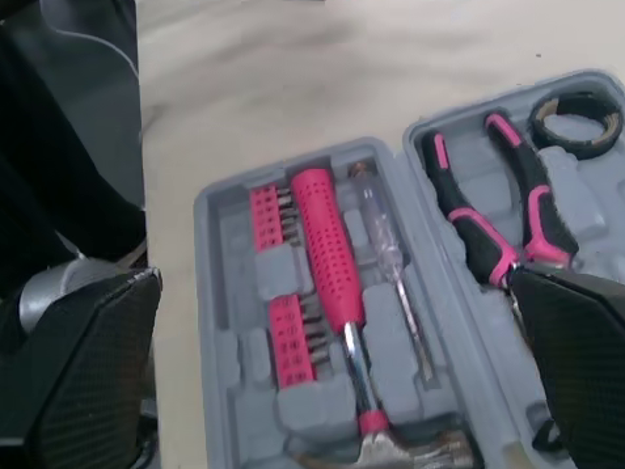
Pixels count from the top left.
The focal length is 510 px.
Between the surface at <159, 102> and the hammer @ <342, 298>, the greater distance from the camera belongs to the surface at <159, 102>.
The distance of the surface at <159, 102> from the hammer @ <342, 298> is about 248 millimetres.
The direct distance between the surface at <232, 42> and the surface at <277, 460> works out to 336 millimetres.
